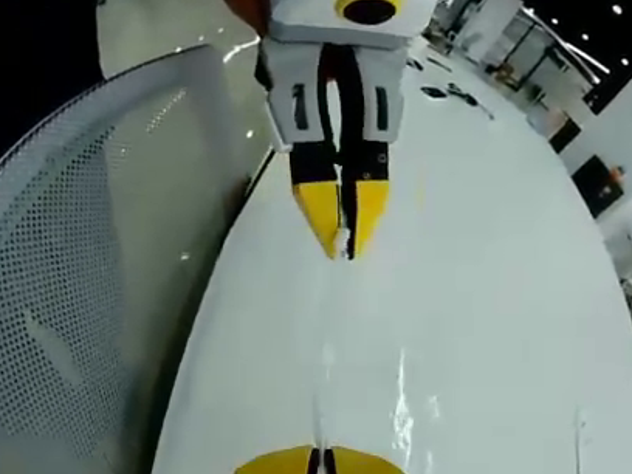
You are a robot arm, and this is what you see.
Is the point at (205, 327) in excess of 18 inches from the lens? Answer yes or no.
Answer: No.
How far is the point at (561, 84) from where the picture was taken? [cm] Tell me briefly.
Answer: The camera sees the point at (561, 84) at a depth of 428.4 centimetres.
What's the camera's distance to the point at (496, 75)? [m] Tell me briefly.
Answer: In camera coordinates, the point at (496, 75) has a depth of 5.092 metres.
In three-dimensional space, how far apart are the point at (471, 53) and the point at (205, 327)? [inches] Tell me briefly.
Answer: Taking depth into account, the point at (471, 53) and the point at (205, 327) are 260.4 inches apart.
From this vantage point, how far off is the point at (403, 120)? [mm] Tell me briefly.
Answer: The distance between the lens and the point at (403, 120) is 625 millimetres.
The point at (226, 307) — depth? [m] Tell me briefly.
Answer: In this image, the depth of the point at (226, 307) is roughly 0.267 metres.
